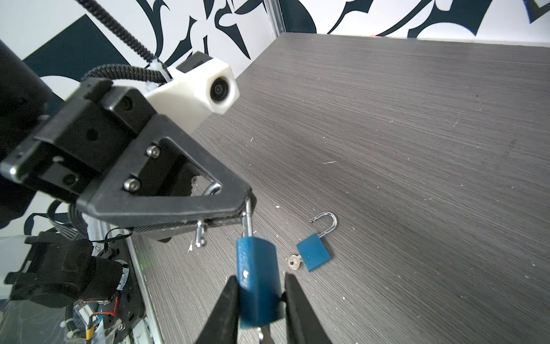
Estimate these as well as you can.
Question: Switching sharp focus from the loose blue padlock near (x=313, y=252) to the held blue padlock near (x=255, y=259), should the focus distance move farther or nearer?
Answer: nearer

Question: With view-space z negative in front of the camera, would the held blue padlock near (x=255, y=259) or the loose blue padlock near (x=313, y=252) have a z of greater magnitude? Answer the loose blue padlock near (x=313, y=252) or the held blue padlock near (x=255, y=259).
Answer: the loose blue padlock

